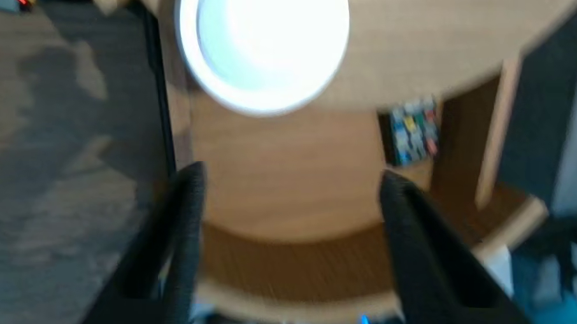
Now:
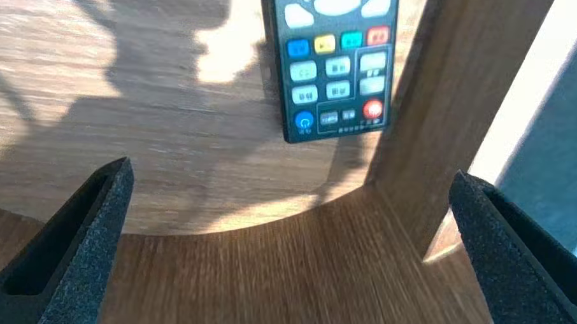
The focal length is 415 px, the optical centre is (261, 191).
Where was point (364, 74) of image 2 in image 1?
[428, 127]
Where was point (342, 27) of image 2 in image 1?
[418, 110]
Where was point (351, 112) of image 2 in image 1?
[425, 145]
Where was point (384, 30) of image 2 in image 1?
[434, 107]
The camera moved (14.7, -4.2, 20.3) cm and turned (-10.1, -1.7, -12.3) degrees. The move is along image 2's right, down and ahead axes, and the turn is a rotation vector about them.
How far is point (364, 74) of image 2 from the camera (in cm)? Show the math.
Same point in image 1: (428, 127)
Lens distortion: small
Corrected for the turn = (428, 127) rotated by (10.1, 1.7, 12.3) degrees = (467, 90)
Parallax in x = 467 − 364 = 103 px
Pixels from centre = 467 − 261 = 206 px
Depth = (focal length × move right − pixels from centre × move ahead) ÷ parallax = (415 × 14.7 − 206 × 20.3) ÷ 103 = (6100.5 − 4181.8) ÷ 103 = 1918.7 ÷ 103 = 18.6 cm
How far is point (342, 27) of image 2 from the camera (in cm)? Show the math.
Same point in image 1: (418, 110)
Lens distortion: small
Corrected for the turn = (418, 110) rotated by (10.1, 1.7, 12.3) degrees = (462, 69)
Parallax in x = 462 − 342 = 120 px
Pixels from centre = 462 − 261 = 201 px
Depth = (focal length × move right − pixels from centre × move ahead) ÷ parallax = (415 × 14.7 − 201 × 20.3) ÷ 120 = (6100.5 − 4080.3) ÷ 120 = 2020.2 ÷ 120 = 16.8 cm
